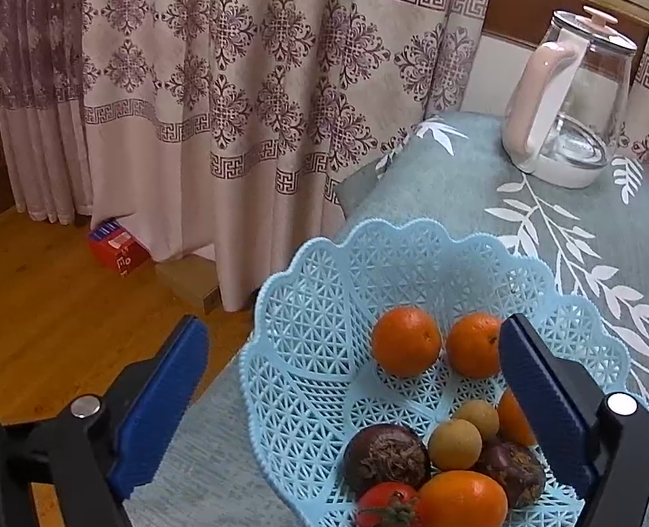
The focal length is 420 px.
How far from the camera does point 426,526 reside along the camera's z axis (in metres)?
0.144

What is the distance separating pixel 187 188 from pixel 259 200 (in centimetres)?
24.8

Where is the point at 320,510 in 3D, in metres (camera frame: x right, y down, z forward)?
(-0.003, 0.097, 0.143)

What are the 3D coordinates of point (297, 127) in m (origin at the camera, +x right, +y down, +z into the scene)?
(-0.052, -0.247, 0.733)

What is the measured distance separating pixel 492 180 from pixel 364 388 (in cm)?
28.6

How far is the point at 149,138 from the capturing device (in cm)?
100.2

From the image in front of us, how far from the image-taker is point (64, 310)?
108.1 cm

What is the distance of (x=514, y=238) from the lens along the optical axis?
33.7cm

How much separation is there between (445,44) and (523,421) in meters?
0.594

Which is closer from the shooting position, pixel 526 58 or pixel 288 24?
pixel 526 58

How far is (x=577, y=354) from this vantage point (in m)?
0.224

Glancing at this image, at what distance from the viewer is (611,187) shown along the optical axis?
0.440m

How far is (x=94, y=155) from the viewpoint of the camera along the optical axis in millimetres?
1029

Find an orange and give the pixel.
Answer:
(514, 419)

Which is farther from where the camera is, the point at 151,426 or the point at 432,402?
the point at 432,402

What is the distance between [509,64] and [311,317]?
0.601m

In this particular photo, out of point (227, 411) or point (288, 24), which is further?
point (288, 24)

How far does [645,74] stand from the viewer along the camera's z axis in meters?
0.433
